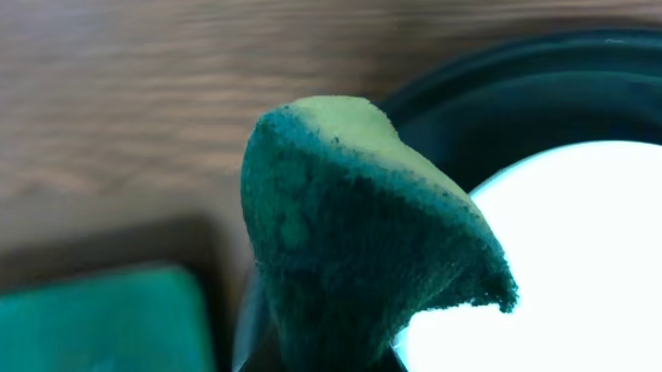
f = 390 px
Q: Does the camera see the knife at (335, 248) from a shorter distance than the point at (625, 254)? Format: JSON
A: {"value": null}
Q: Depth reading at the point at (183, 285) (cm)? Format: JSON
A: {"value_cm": 24.0}
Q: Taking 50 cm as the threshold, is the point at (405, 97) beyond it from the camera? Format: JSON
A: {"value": false}
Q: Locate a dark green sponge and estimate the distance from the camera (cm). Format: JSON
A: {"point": [356, 244], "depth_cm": 6.2}
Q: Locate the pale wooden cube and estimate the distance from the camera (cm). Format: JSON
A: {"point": null, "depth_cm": null}
